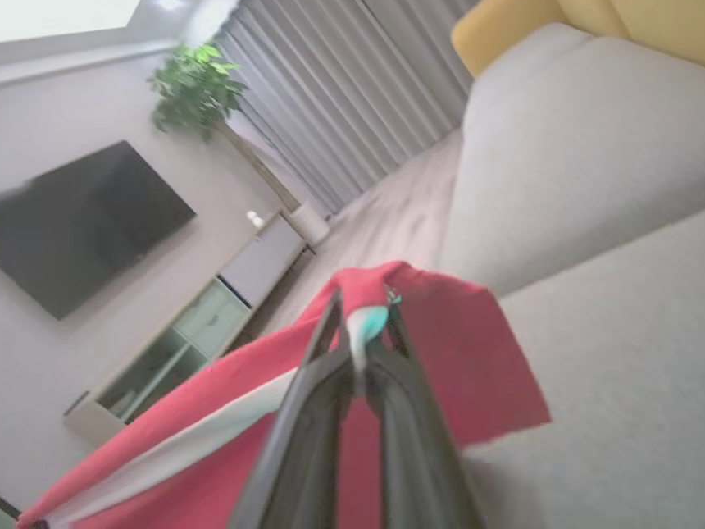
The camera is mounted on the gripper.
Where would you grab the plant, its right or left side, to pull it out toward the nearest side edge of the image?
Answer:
left
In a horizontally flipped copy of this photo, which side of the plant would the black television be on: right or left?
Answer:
right
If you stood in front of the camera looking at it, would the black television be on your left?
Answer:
no
